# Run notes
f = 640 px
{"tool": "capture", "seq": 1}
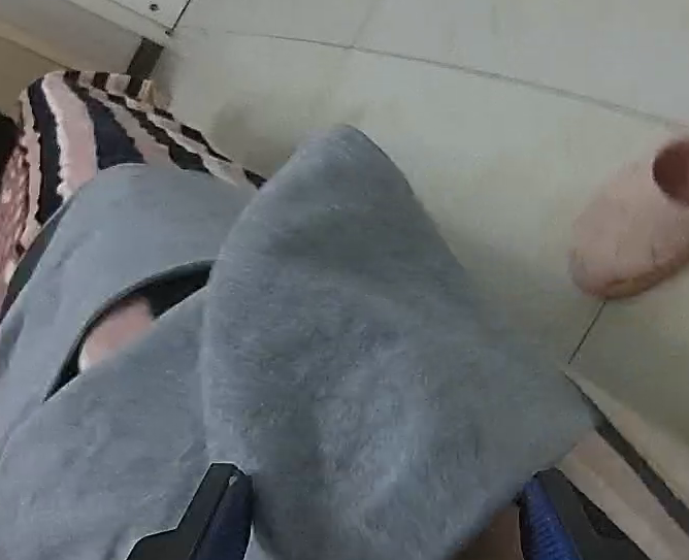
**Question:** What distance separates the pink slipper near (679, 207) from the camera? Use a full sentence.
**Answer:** The pink slipper near (679, 207) has a depth from the camera of 53 centimeters.

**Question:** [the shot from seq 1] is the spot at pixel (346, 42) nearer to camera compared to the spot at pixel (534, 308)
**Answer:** Nope

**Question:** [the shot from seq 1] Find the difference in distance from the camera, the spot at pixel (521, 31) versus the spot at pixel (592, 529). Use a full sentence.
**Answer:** Depth-wise, the spot at pixel (521, 31) exceeds the spot at pixel (592, 529) by 79 centimeters.

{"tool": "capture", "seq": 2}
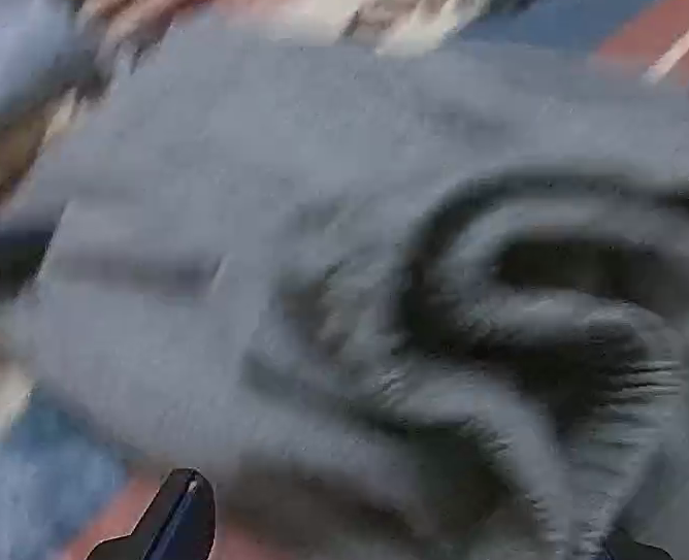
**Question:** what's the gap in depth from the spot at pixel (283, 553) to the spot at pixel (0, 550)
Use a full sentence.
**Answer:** Measured from the camera, the spot at pixel (0, 550) sits behind the spot at pixel (283, 553) by 5 centimeters.

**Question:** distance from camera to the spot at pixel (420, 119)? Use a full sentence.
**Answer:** The distance between the camera and the spot at pixel (420, 119) comes out to 23 centimeters.

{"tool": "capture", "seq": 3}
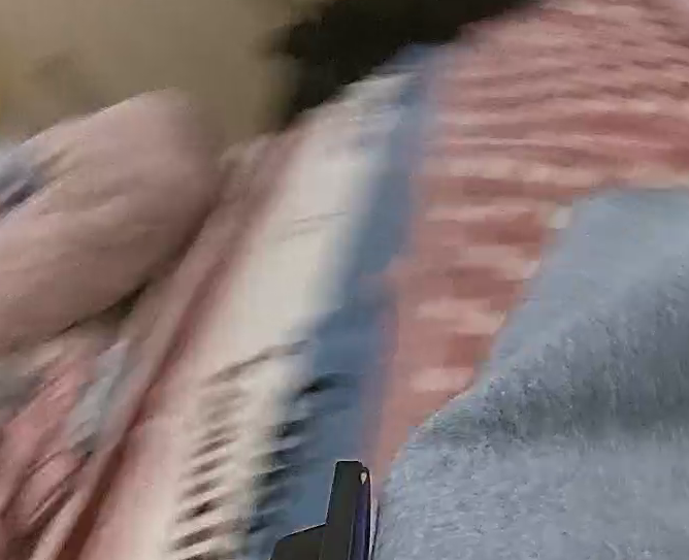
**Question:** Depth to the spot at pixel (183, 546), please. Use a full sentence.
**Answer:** The spot at pixel (183, 546) is at a depth of 39 centimeters.

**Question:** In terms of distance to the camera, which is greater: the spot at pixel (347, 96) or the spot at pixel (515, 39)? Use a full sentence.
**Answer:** In terms of distance to the camera, between the spot at pixel (347, 96) and the spot at pixel (515, 39) the larger belongs to the spot at pixel (347, 96).

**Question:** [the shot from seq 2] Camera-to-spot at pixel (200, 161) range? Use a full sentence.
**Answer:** Seen from the camera, the spot at pixel (200, 161) lies at a depth of 26 centimeters.

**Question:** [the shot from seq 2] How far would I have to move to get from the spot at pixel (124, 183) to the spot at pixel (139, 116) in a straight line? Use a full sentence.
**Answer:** The spot at pixel (124, 183) and the spot at pixel (139, 116) are 5 centimeters apart.

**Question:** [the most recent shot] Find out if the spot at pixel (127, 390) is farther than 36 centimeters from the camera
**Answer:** Yep

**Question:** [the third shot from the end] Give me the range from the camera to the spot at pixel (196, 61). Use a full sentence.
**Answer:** Seen from the camera, the spot at pixel (196, 61) lies at a depth of 209 centimeters.

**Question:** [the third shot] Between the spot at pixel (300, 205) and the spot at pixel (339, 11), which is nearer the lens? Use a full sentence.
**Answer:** Looking at the spot at pixel (339, 11) and the spot at pixel (300, 205), what sits nearer the lens is the spot at pixel (300, 205).

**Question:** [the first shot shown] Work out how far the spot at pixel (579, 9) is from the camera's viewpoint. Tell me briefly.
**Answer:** The spot at pixel (579, 9) sits 80 centimeters from the camera.

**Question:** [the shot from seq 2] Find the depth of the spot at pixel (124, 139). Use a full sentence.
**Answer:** In camera coordinates, the spot at pixel (124, 139) has a depth of 30 centimeters.

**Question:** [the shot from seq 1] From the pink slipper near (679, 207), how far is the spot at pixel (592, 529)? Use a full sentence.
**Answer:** The distance separating the pink slipper near (679, 207) and the spot at pixel (592, 529) is roughly 53 centimeters.

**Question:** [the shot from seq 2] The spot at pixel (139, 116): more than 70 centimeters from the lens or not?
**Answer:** Nope

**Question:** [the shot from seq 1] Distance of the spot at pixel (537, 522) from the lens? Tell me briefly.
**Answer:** The depth of the spot at pixel (537, 522) is 9 centimeters.

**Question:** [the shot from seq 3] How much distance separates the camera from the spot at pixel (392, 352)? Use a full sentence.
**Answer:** The camera sees the spot at pixel (392, 352) at a depth of 39 centimeters.

